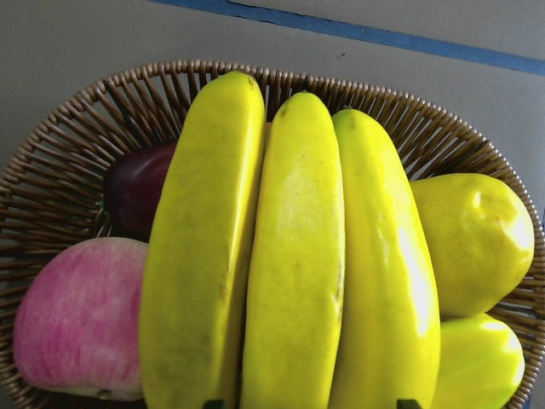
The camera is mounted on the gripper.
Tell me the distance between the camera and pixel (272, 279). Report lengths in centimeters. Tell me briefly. Roughly 15 cm.
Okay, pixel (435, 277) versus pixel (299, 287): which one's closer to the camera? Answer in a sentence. Pixel (299, 287) is nearer.
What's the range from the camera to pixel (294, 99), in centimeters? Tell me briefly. Estimated at 18 cm.
